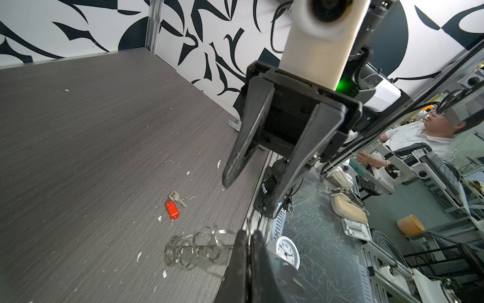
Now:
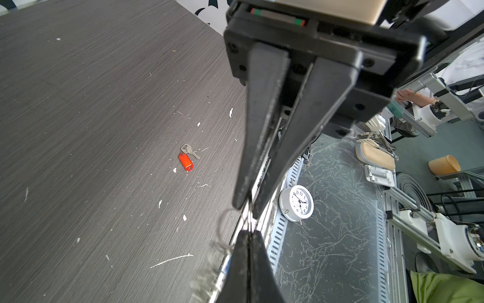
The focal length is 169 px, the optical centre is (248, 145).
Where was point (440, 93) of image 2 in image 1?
[387, 155]
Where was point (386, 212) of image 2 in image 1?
[368, 268]
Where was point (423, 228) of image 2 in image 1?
[404, 286]
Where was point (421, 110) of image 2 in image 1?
[378, 171]
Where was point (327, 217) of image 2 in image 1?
[313, 274]
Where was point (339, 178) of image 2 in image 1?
[320, 232]
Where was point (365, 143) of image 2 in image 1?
[338, 197]
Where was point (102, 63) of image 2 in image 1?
[103, 113]
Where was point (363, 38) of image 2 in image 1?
moved
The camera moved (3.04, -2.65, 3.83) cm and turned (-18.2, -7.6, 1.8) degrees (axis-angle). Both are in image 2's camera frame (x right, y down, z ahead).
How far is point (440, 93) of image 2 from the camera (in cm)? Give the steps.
Same point in image 1: (387, 155)
Lens distortion: small
Corrected for the turn = (387, 155) rotated by (18.2, 7.6, -1.8) degrees = (436, 92)
Disparity in x = 436 − 440 = -4 px, too small to triangulate
Estimated depth ≈ 55.4 cm
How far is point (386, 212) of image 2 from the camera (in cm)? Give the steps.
Same point in image 1: (368, 268)
Lens distortion: small, but non-square pixels can throw off triangulation
Estimated depth ≈ 62.0 cm
